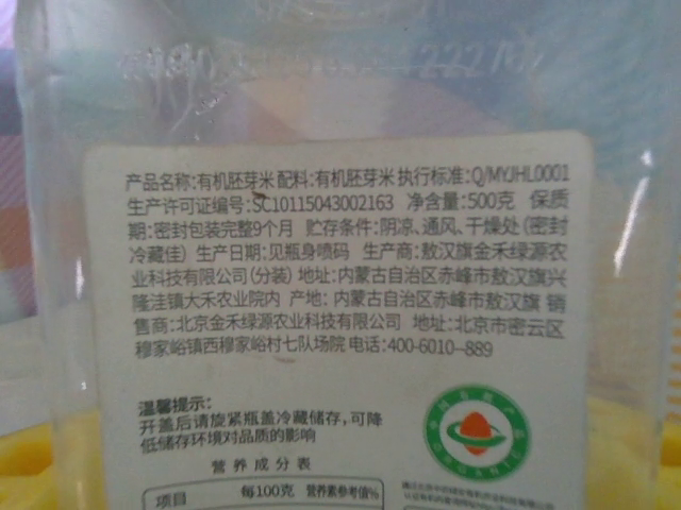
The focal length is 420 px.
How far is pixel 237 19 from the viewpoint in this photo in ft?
0.236

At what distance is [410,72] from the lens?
71 millimetres

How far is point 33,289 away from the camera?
1.834 ft

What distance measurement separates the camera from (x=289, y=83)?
0.071 metres

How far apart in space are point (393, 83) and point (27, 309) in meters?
0.672

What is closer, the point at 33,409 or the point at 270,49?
the point at 270,49

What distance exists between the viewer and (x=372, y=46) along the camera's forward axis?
7.1cm

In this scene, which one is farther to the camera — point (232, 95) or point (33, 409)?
point (33, 409)

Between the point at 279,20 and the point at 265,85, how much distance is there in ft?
0.038

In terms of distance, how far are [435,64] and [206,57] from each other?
1.55 inches

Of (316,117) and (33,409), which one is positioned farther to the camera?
(33,409)

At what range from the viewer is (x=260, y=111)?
71 mm

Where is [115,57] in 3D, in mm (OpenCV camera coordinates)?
(-39, -35, 74)

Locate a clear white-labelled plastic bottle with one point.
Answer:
(341, 266)

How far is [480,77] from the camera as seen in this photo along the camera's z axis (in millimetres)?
71

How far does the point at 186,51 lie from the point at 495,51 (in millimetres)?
53

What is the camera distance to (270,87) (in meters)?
0.071

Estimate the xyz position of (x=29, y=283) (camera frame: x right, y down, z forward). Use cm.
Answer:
(-40.8, 3.6, 55.2)
